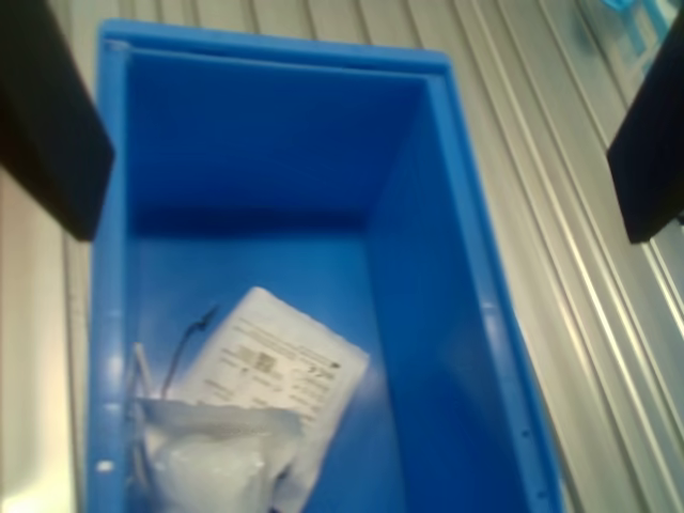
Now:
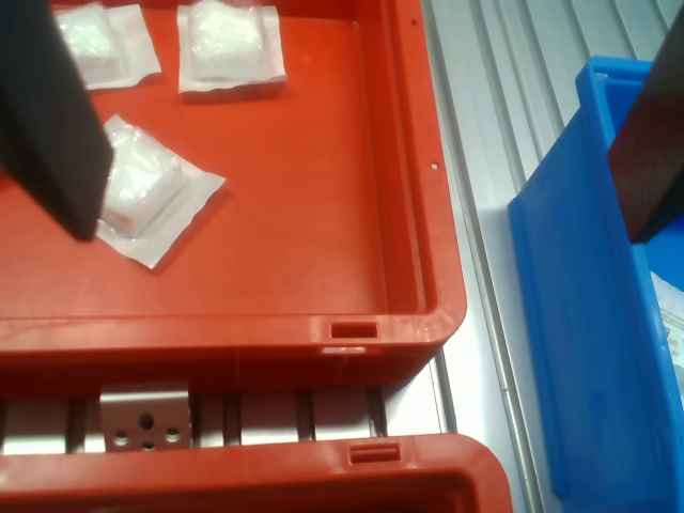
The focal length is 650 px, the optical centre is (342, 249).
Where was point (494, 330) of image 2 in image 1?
[73, 373]
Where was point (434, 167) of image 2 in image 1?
out of view
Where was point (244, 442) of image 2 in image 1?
out of view
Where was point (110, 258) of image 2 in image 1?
out of view
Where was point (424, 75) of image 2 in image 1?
out of view
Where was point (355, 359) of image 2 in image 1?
out of view
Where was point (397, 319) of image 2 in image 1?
out of view
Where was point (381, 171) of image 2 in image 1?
out of view
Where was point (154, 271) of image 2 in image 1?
out of view
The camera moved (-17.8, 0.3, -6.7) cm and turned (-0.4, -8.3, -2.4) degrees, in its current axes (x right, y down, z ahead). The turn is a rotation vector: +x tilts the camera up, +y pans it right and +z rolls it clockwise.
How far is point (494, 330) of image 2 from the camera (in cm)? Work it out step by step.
In image 1: (73, 373)
Lens distortion: small
Corrected for the turn = (73, 373) rotated by (0.4, 8.3, 2.4) degrees = (173, 354)
Disparity in x = 173 - 494 = -321 px
Pixels from centre = 173 - 342 = -169 px
Depth = (focal length * move right - pixels from centre * move ahead) / disparity = (650 * (-17.8) - (-169) * (-6.7)) / (-321) = (-11570 - 1132.3) / (-321) = -12702.3 / (-321) = 39.6 cm
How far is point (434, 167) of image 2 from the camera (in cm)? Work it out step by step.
In image 1: out of view, so can't triangulate
Depth: about 35.2 cm
